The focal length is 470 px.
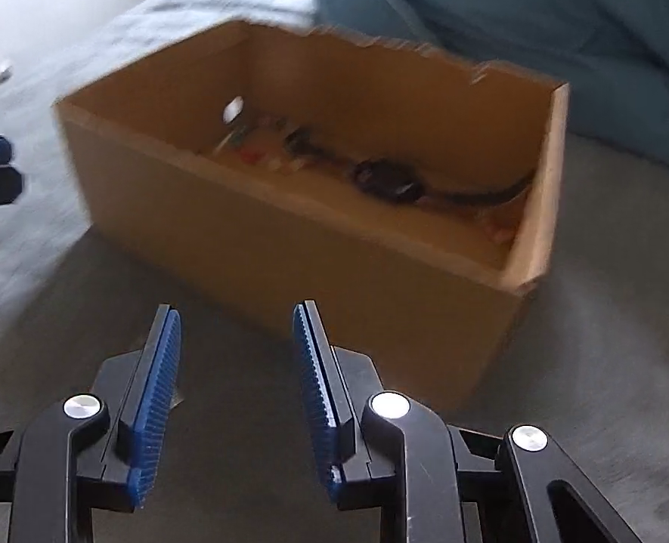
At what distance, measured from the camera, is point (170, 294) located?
288 mm

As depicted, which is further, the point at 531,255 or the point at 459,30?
the point at 459,30

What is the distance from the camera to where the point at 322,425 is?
82 mm

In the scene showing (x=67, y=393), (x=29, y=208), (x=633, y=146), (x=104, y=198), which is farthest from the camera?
(x=633, y=146)

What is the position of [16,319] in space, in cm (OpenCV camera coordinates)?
(-20.8, 3.9, 25.7)

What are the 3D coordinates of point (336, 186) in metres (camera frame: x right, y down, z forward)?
(0.002, -0.069, 0.376)

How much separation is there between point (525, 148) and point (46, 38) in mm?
1507

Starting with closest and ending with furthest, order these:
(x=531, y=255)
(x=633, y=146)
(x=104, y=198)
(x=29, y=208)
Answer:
(x=531, y=255) → (x=104, y=198) → (x=29, y=208) → (x=633, y=146)

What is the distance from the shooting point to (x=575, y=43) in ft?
1.296

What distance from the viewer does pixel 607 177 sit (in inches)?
15.73

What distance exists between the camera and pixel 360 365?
98 mm

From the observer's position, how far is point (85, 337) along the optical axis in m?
0.259

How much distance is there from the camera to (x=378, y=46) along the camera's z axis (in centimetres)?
34.1

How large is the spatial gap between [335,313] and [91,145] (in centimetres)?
17.7

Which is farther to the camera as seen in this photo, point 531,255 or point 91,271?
point 91,271

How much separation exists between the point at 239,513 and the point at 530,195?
0.262m

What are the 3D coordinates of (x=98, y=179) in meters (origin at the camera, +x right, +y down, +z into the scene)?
(-0.152, -0.058, 0.269)

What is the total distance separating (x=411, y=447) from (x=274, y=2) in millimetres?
773

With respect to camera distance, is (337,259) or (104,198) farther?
(104,198)

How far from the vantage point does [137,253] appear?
30.8 centimetres

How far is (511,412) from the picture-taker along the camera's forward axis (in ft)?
0.797

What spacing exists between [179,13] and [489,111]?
58.7cm

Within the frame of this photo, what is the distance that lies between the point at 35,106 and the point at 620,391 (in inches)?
25.33
